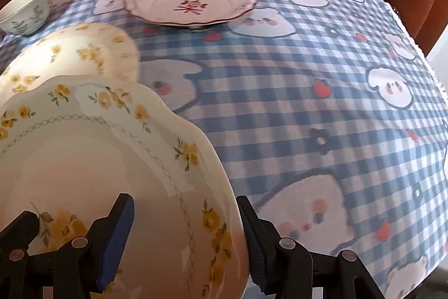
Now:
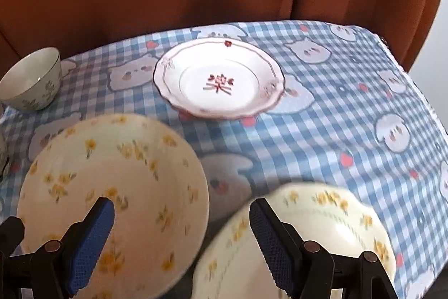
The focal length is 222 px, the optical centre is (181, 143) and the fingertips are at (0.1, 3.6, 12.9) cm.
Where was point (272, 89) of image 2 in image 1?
[241, 8]
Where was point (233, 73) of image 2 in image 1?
[208, 0]
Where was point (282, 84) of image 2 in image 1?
[252, 4]
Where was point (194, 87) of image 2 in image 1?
[164, 8]
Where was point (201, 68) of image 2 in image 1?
out of view
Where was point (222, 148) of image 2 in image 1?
[174, 56]
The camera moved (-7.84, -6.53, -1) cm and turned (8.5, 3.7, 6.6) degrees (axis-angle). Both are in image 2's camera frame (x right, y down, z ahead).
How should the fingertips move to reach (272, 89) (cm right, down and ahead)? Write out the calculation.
In image 1: (241, 8)
Lens distortion: large, but it has little effect on this depth
Without the rotation = (241, 8) rotated by (-8.5, -3.7, -6.6) degrees = (209, 46)
Parallax in x = 209 − 272 = -63 px
Pixels from centre = 209 − 181 = 28 px
Depth = (focal length × move right − pixels from centre × move ahead) ÷ parallax = (222 × (-7.84) − 28 × (-1)) ÷ (-63) = (-1740.48 − (-28)) ÷ (-63) = -1712.48 ÷ (-63) = 27.2 cm
Right of the camera ≈ 12.1 cm
Down from the camera ≈ -7.1 cm
Offset = (right, down, depth) − fingertips = (12.1, -7.1, 27.2) − (0.1, 3.6, 12.9) = (12.0, -10.7, 14.3) cm
Would the fingertips close on that exact spot? no
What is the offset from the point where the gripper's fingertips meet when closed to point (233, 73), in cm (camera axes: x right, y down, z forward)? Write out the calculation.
In image 1: (208, 0)
Lens distortion: large, but it has little effect on this depth
Without the rotation = (208, 0) rotated by (-8.5, -3.7, -6.6) degrees = (179, 42)
Parallax in x = 179 − 233 = -54 px
Pixels from centre = 179 − 181 = -2 px
Depth = (focal length × move right − pixels from centre × move ahead) ÷ parallax = (222 × (-7.84) − (-2) × (-1)) ÷ (-54) = (-1740.48 − 2) ÷ (-54) = -1742.48 ÷ (-54) = 32.3 cm
Right of the camera ≈ 8.0 cm
Down from the camera ≈ -10.7 cm
Offset = (right, down, depth) − fingertips = (8.0, -10.7, 32.3) − (0.1, 3.6, 12.9) = (7.9, -14.3, 19.4) cm
Would the fingertips close on that exact spot? no
